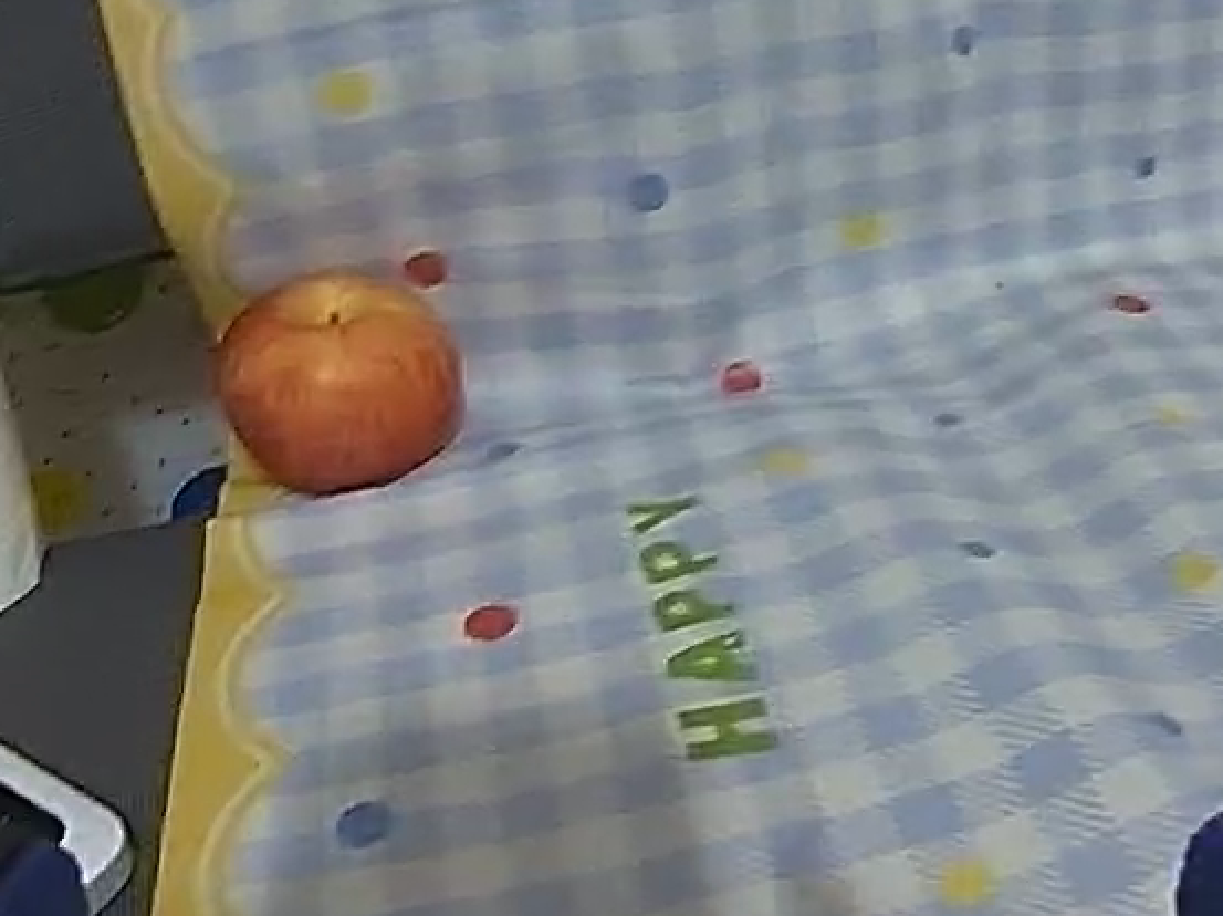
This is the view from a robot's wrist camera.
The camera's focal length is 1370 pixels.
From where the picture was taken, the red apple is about 17.0 inches away.
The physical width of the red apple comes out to 3.2 inches.
